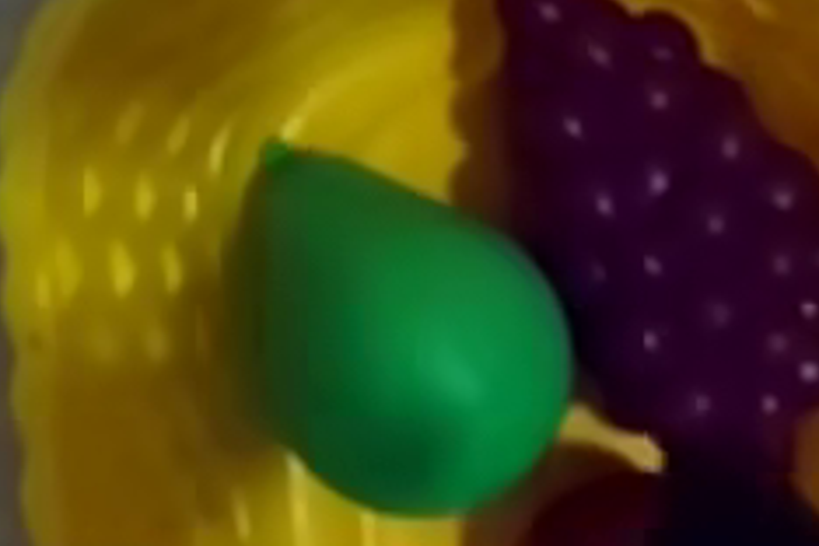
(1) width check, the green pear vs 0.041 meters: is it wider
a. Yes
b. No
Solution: a. Yes
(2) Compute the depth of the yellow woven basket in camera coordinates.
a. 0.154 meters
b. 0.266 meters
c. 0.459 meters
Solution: b. 0.266 meters
